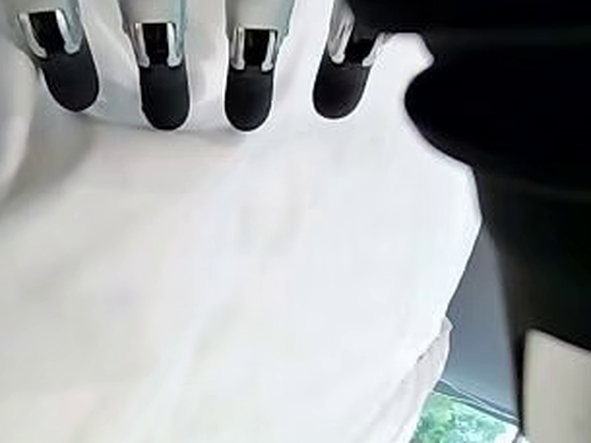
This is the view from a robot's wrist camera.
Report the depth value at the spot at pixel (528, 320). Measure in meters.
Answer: 0.073m, roughly.
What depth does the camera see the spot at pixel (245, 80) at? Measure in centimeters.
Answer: It's about 18.4cm away.
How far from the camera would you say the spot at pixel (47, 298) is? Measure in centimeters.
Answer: That's 21.0cm.
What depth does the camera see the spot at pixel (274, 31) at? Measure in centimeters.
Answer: Approximately 16.6cm.
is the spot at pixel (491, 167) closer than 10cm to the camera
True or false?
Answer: true
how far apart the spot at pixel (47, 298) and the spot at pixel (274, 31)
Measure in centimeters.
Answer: I get 12.4cm.
